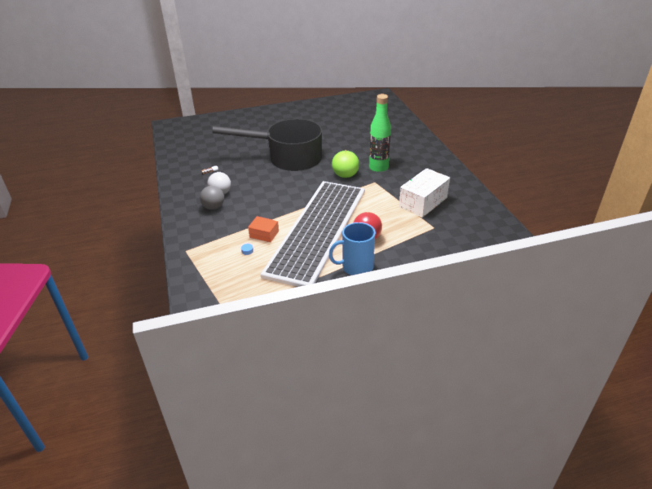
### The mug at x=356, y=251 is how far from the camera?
4.1 feet

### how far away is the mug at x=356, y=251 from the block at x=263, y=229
0.9 feet

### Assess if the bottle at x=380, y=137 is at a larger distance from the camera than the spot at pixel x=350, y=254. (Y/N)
Y

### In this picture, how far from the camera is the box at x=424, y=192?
4.7 feet

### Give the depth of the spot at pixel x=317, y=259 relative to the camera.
4.3 feet

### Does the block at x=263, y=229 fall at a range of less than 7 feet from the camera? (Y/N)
Y

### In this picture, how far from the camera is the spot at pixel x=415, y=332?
3.0 feet

